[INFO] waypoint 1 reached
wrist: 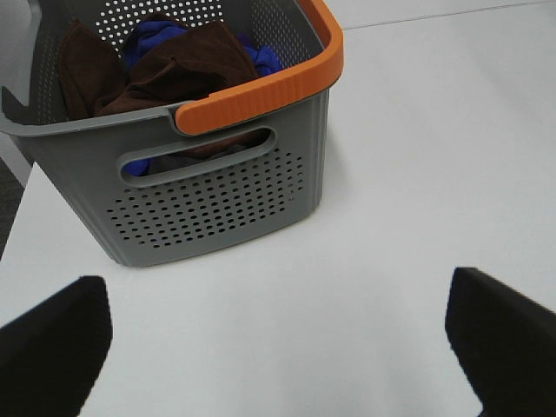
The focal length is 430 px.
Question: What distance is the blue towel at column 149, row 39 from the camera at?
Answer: It's about 0.583 m away.

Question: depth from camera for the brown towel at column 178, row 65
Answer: Looks like 0.451 m.

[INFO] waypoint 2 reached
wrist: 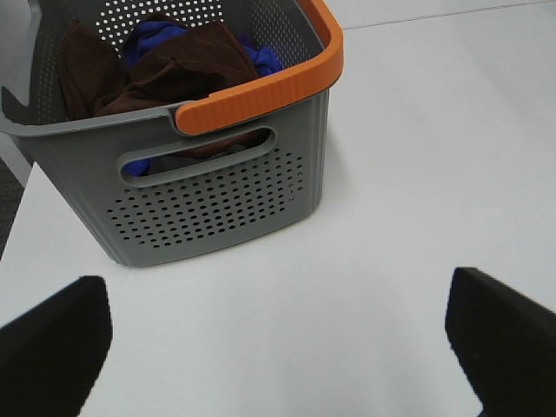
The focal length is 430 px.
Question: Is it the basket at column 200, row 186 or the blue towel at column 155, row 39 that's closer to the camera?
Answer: The basket is in front.

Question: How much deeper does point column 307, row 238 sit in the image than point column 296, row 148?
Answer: It's 0.073 m deeper.

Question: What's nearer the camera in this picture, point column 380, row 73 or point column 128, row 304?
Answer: Point column 128, row 304, I think.

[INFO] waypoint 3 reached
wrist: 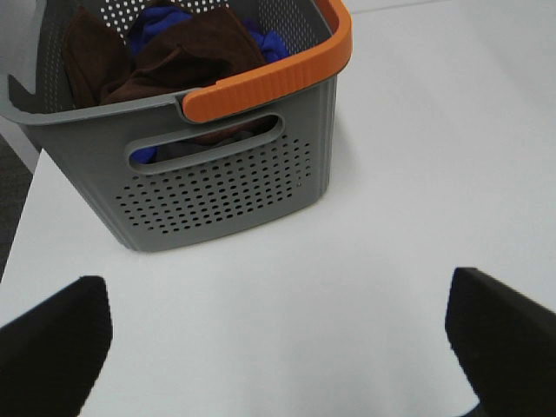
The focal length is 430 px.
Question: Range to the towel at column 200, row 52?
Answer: Looks like 0.466 m.

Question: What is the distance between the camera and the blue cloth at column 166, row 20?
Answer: 0.578 m, roughly.

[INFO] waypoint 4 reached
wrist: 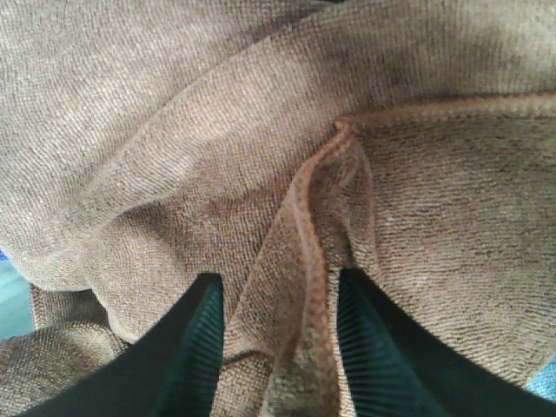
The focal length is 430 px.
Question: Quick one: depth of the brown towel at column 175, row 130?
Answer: Around 0.140 m.

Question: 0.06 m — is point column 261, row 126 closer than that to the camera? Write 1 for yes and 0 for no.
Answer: 0

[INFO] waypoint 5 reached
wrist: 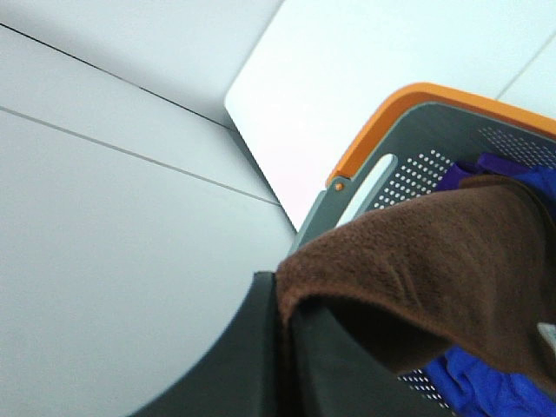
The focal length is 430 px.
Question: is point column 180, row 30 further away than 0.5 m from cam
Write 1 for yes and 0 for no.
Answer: 1

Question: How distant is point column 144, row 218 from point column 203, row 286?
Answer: 0.117 m

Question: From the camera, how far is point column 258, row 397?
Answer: 0.063 m or so.

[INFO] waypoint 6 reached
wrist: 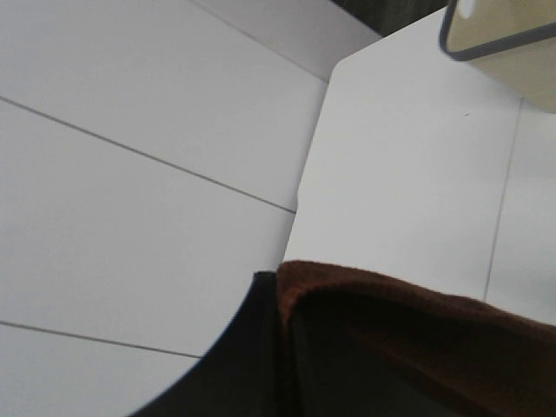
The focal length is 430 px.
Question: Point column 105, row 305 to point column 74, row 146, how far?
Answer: It's about 0.348 m.

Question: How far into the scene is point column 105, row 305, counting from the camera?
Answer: 0.932 m.

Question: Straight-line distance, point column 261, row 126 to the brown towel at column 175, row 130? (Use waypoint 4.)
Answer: About 0.028 m apart.

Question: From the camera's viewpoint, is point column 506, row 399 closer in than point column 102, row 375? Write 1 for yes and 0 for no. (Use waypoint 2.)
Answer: 1

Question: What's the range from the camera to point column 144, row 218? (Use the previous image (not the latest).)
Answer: The camera is 0.531 m from point column 144, row 218.

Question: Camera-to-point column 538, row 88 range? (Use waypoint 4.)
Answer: 0.120 m or so.

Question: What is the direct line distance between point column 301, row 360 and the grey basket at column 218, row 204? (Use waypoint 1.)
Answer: About 0.147 m apart.

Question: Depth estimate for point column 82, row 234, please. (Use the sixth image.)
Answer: The camera is 0.919 m from point column 82, row 234.

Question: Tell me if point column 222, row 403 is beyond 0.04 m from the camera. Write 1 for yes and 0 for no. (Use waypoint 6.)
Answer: 1

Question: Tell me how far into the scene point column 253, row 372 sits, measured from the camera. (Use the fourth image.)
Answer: Looks like 0.147 m.

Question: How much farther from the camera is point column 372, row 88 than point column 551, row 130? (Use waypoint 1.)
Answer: That's about 0.083 m.

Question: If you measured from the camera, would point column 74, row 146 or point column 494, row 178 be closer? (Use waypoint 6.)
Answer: Point column 494, row 178 is closer.

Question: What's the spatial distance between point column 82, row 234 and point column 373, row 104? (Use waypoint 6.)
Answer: Straight line: 0.711 m.

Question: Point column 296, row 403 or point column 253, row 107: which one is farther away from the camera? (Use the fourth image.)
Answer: It would be point column 253, row 107.

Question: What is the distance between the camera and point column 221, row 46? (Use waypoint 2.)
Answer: Point column 221, row 46 sits about 0.530 m away.

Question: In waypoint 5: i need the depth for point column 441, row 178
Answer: Looks like 0.500 m.

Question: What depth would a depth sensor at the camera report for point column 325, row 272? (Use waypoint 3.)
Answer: Looks like 0.399 m.

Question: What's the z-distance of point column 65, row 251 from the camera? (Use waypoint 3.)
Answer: About 0.441 m from the camera.

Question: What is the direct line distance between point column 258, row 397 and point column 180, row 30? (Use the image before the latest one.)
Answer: approx 0.966 m

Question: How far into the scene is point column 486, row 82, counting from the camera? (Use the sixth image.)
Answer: 0.745 m from the camera.

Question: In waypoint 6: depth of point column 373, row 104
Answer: That's 1.009 m.

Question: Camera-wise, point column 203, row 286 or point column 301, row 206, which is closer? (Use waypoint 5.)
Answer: Point column 203, row 286.

